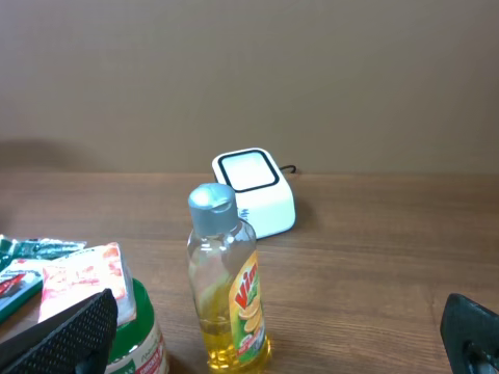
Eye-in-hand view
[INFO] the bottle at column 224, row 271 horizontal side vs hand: left
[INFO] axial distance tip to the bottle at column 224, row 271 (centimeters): 11
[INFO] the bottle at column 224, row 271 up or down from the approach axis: down
